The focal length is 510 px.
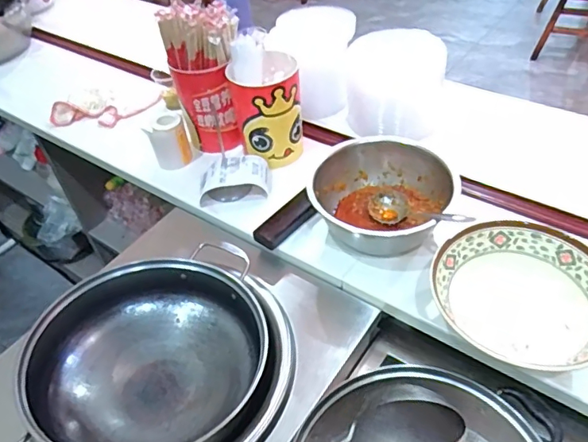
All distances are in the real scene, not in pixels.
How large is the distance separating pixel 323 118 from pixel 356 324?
0.461m

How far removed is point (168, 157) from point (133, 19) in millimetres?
1102

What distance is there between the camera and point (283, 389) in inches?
24.90

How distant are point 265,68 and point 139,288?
41.3 cm

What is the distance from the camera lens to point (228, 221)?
84.0 centimetres

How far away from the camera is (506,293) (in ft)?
2.110

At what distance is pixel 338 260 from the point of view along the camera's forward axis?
0.754 m

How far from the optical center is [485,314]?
0.627 metres

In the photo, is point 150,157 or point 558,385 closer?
point 558,385

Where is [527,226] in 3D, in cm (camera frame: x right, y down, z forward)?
(30.5, 0.8, 66.6)

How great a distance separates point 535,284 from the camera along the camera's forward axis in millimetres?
641

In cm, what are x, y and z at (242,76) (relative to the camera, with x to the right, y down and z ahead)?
(-8.5, -24.0, 84.8)

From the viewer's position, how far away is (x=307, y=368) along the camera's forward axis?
0.650 m

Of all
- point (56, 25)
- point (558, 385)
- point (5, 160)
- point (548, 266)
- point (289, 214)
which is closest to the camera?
point (558, 385)

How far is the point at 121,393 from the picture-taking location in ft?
2.238

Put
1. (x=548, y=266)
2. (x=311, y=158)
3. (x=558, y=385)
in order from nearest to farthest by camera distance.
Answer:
(x=558, y=385)
(x=548, y=266)
(x=311, y=158)

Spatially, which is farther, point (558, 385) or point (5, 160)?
point (5, 160)

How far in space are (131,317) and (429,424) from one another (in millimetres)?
431

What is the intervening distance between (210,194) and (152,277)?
17.7cm

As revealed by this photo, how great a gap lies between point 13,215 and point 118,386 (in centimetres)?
170.1

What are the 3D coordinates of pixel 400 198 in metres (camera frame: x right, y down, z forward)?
(0.166, -0.036, 0.800)

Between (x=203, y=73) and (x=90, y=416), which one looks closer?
(x=90, y=416)

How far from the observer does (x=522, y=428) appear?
544 mm
